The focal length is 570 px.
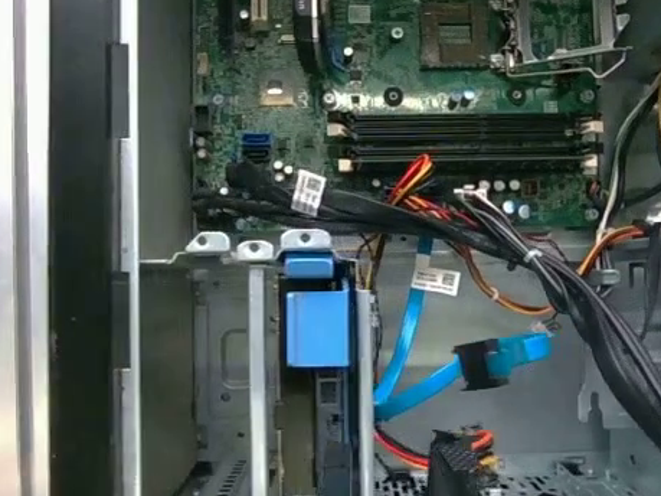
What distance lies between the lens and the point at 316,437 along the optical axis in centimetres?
20.4

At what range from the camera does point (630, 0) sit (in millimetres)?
312

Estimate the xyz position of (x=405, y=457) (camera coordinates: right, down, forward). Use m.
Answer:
(0.033, 0.092, 0.249)

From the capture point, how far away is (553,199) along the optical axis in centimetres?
33.9

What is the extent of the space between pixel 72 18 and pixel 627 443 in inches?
13.40

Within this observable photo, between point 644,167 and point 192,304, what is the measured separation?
29.3cm

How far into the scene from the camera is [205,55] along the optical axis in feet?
1.136

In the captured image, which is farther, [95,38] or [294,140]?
[294,140]

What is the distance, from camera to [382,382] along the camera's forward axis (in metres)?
0.281

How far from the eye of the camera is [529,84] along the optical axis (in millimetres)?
342

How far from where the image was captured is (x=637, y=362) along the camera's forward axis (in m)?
0.241

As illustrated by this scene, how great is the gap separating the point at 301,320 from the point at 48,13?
0.132 meters

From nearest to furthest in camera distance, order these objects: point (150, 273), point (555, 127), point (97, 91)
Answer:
point (97, 91), point (150, 273), point (555, 127)

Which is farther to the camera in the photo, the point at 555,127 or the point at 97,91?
the point at 555,127

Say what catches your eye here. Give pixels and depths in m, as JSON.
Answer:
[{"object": "motherboard", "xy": [448, 42], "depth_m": 0.345}]

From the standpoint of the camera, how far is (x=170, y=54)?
300 mm

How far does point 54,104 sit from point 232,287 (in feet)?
0.604

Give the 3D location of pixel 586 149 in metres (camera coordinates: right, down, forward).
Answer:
(0.149, -0.058, 0.326)
